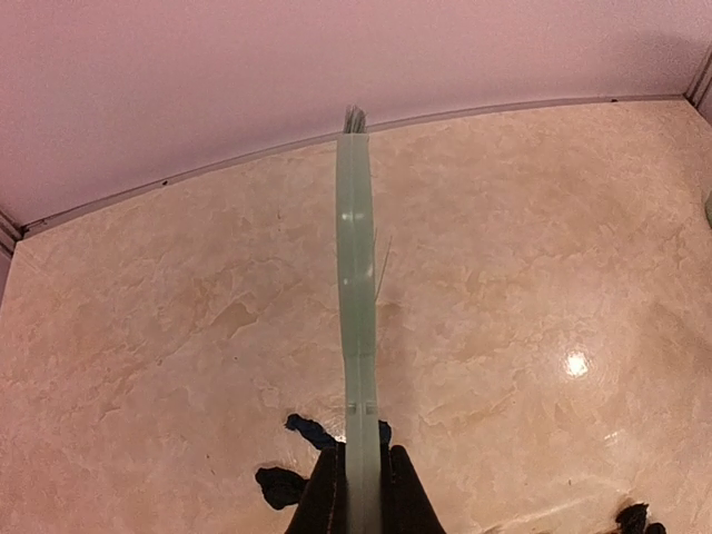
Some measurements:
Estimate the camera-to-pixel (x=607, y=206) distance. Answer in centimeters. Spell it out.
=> Thirty-seven centimetres.
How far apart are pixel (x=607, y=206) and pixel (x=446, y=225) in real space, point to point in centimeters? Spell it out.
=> Nineteen centimetres.
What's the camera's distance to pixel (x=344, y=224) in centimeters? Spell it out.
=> Ten centimetres.
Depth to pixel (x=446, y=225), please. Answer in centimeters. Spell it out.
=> Thirty-seven centimetres.
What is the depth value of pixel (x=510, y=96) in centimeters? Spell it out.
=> Forty-seven centimetres.
